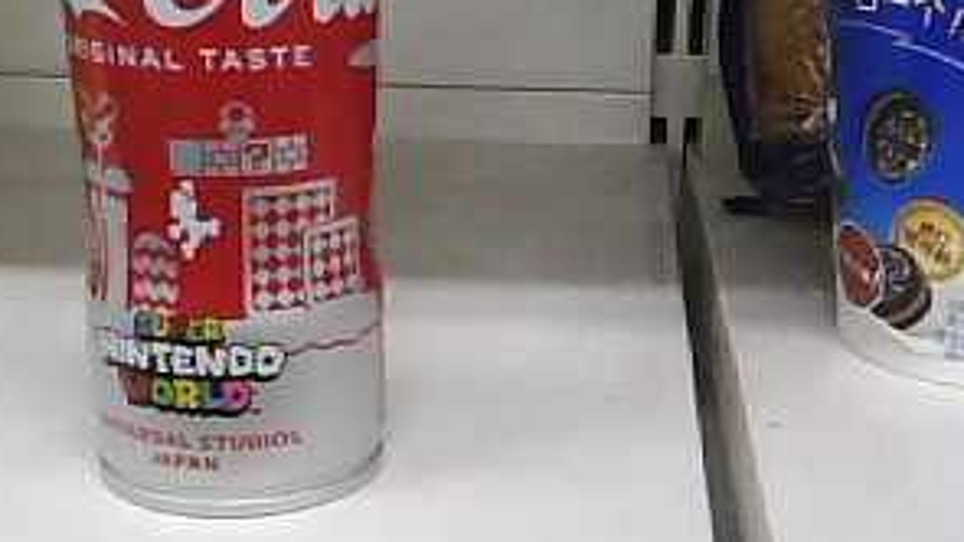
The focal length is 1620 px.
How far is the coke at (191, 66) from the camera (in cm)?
25.3
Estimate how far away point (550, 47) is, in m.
0.555
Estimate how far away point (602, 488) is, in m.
0.286
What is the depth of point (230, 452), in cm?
26.7
